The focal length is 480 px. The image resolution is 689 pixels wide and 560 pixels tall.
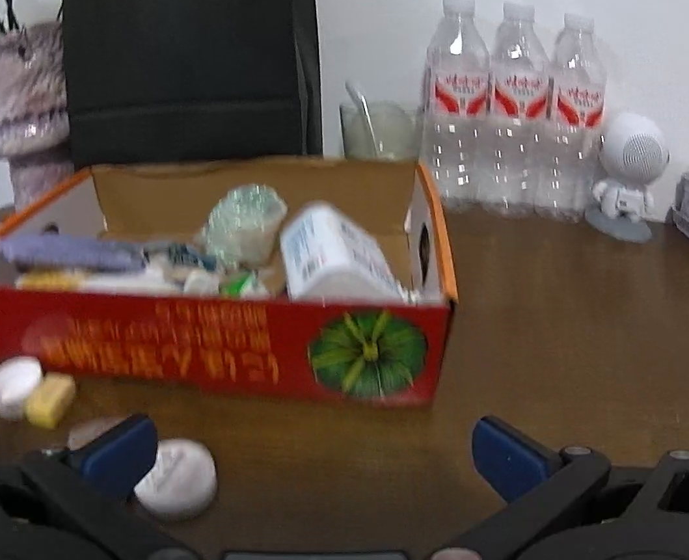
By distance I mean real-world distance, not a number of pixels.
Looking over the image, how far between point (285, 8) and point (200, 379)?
0.301 metres

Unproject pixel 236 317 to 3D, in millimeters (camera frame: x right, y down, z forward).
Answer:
(-52, 18, 231)

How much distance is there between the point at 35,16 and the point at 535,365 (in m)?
0.692

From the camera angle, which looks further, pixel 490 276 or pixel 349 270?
pixel 490 276

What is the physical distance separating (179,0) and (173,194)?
0.191 meters

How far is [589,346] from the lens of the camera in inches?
12.00

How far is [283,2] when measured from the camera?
354 millimetres

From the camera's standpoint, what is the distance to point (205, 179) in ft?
1.423

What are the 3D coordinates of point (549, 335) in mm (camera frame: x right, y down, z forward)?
(144, 37, 315)

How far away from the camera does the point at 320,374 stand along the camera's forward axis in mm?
247

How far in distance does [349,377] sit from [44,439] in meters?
0.178

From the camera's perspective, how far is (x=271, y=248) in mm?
386

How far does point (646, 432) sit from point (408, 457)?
0.145m

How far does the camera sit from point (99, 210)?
1.488ft

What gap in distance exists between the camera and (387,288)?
253 mm

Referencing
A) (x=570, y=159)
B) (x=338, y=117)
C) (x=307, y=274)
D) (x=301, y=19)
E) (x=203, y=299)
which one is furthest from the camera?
(x=338, y=117)

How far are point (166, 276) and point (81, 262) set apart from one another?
0.193 feet

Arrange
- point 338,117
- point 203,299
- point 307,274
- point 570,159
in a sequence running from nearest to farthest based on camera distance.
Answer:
point 203,299 → point 307,274 → point 570,159 → point 338,117

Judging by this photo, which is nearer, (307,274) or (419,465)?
(419,465)

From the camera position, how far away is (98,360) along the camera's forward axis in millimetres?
258

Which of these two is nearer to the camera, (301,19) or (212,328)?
(212,328)

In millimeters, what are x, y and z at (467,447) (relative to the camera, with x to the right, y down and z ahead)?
(64, 85, 233)

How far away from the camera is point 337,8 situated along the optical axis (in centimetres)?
46.0
